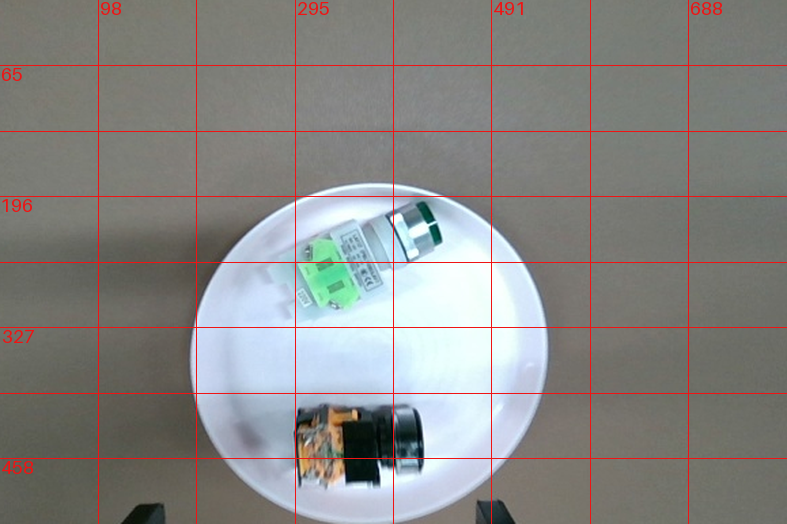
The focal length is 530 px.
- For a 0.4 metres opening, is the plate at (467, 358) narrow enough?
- yep
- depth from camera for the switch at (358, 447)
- approximately 0.269 metres
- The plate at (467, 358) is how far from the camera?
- approximately 0.293 metres
